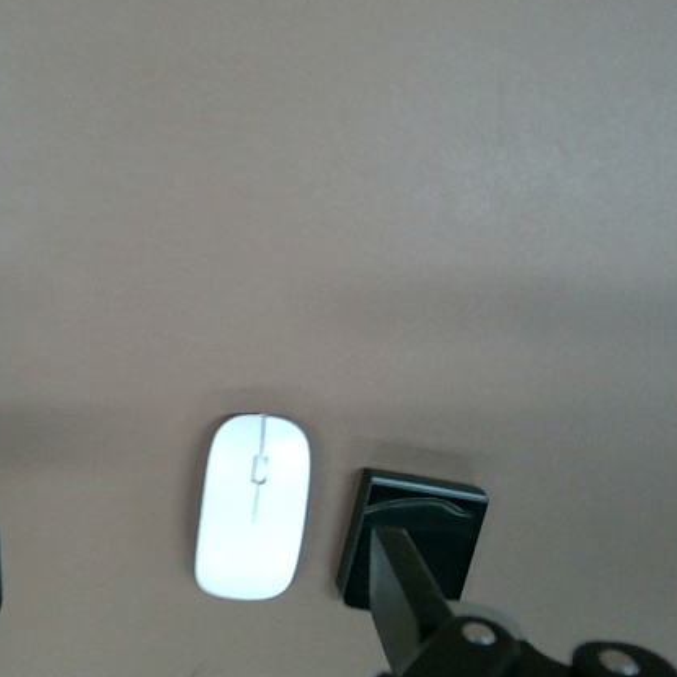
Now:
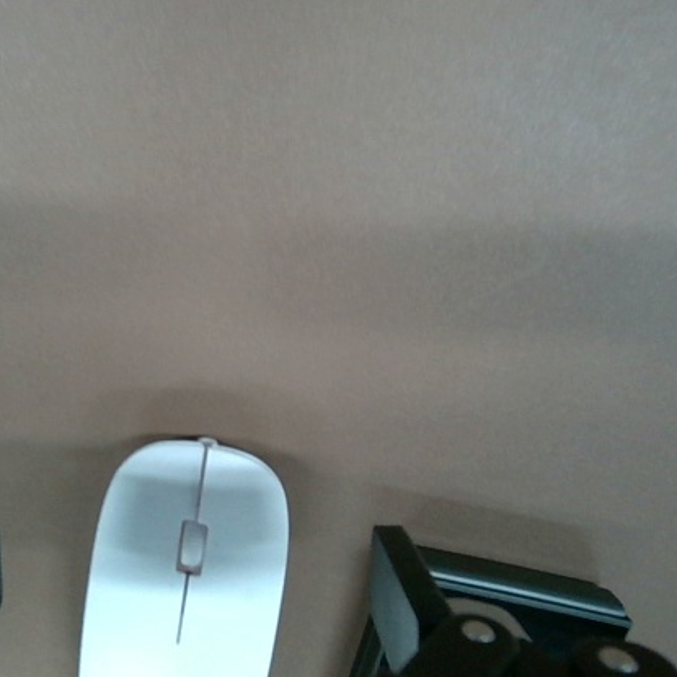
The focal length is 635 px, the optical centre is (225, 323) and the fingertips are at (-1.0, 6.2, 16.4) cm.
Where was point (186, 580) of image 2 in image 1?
[257, 487]
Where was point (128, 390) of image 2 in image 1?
[218, 391]
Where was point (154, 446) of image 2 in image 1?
[234, 419]
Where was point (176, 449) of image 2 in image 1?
[247, 419]
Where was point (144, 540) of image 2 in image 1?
[234, 468]
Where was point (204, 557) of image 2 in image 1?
[267, 474]
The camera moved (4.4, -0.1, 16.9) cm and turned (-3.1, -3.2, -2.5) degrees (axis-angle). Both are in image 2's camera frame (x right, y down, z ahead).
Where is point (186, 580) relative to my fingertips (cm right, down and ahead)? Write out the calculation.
Same point in image 1: (257, 487)
Lens distortion: small
Without the rotation = (257, 487) rotated by (3.1, 3.2, 2.5) degrees = (286, 453)
Parallax in y = 453 - 580 = -127 px
Pixels from centre = 453 - 323 = 130 px
Depth = (focal length * move down - pixels from centre * move ahead) / parallax = (635 * (-0.1) - 130 * 16.9) / (-127) = (-63.5 - 2197) / (-127) = -2260.5 / (-127) = 17.8 cm
Right of the camera = (x - centre x) * depth / focal length = (186 - 225) * 17.8 / 635 = -1.1 cm
Down from the camera = (y - centre y) * depth / focal length = (580 - 323) * 17.8 / 635 = 7.2 cm
From the fingertips = (right, down, depth) - fingertips = (-1.1, 7.2, 17.8) - (-1.0, 6.2, 16.4) = (-0.1, 1.0, 1.4) cm
Between the fingers? maybe
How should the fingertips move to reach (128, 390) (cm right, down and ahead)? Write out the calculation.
Same point in image 1: (218, 391)
Lens distortion: small
Without the rotation = (218, 391) rotated by (3.1, 3.2, 2.5) degrees = (251, 357)
Parallax in x = 251 - 128 = 123 px
Pixels from centre = 251 - 225 = 26 px
Depth = (focal length * move right - pixels from centre * move ahead) / parallax = (635 * 4.4 - 26 * 16.9) / 123 = (2794 - 439.4) / 123 = 2354.6 / 123 = 19.1 cm
Right of the camera = (x - centre x) * depth / focal length = (128 - 225) * 19.1 / 635 = -2.9 cm
Down from the camera = (y - centre y) * depth / focal length = (390 - 323) * 19.1 / 635 = 2.0 cm
From the fingertips = (right, down, depth) - fingertips = (-2.9, 2.0, 19.1) - (-1.0, 6.2, 16.4) = (-1.9, -4.2, 2.7) cm
Between the fingers? no
